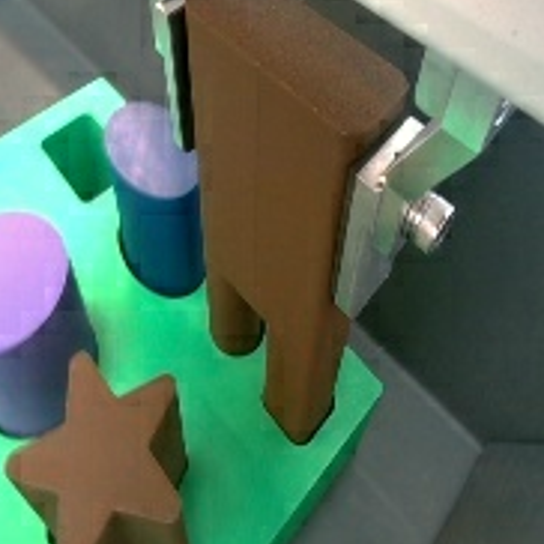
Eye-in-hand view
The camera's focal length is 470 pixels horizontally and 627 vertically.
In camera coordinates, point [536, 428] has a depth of 23.5 cm.
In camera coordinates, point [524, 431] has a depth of 24.0 cm.
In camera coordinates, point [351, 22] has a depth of 23.6 cm.
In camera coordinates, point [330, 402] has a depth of 19.5 cm.
